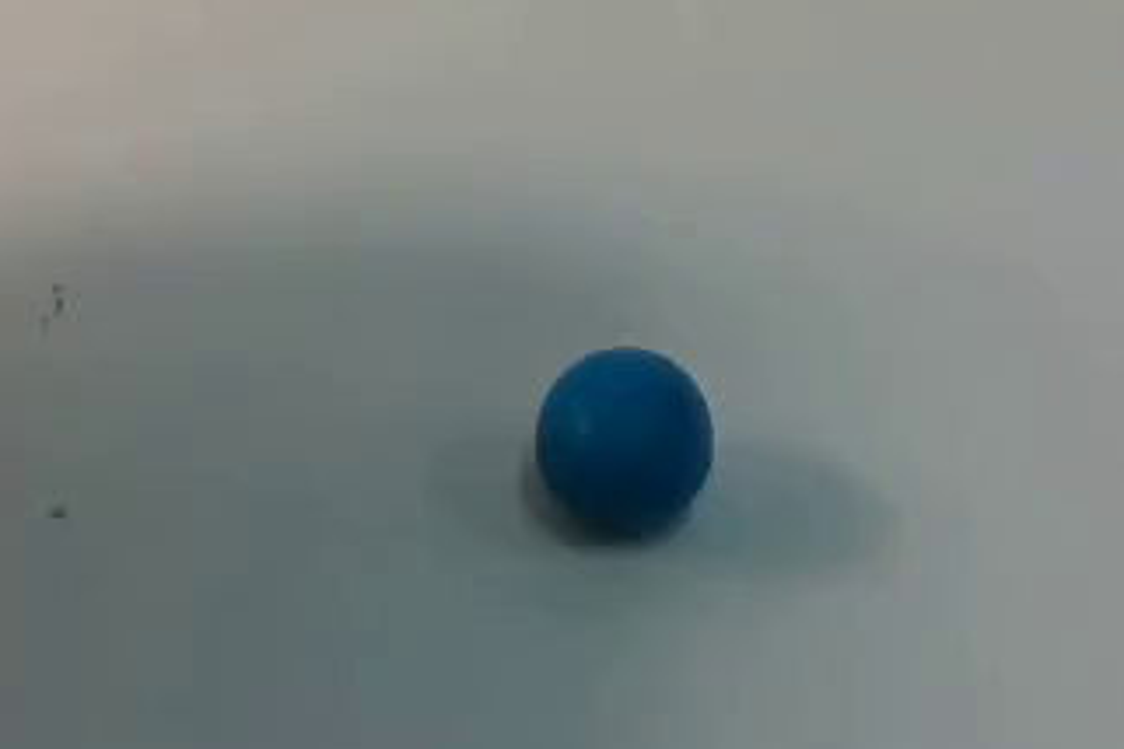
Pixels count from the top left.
[request] Quick check: the blue ball at column 625, row 432 wider than 20 mm? (Y/N)
[reply] Y
